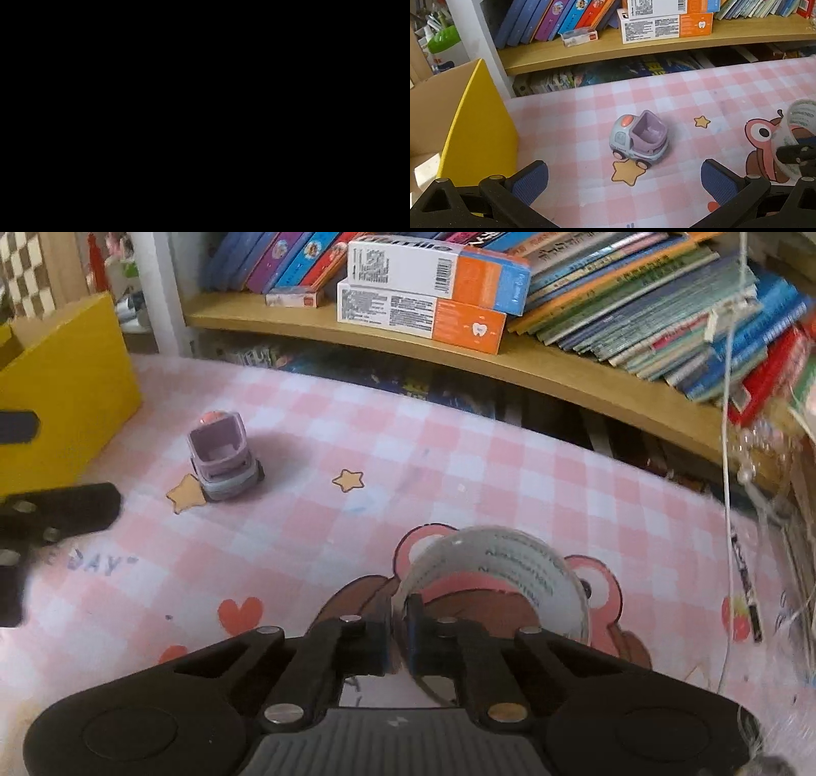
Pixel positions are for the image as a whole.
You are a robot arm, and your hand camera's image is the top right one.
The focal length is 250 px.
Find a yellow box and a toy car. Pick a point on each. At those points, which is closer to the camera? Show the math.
Yellow box: pixel (478, 122), depth ≈ 19.3 cm
Toy car: pixel (640, 139), depth ≈ 23.2 cm
Comparison: 19.3 < 23.2
Answer: yellow box
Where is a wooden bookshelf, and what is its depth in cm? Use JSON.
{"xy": [658, 45], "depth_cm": 36.7}
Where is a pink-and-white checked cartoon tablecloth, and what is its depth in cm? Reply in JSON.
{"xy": [692, 89], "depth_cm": 34.2}
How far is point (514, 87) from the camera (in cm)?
40.2
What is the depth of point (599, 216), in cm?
21.7
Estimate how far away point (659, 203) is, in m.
0.22
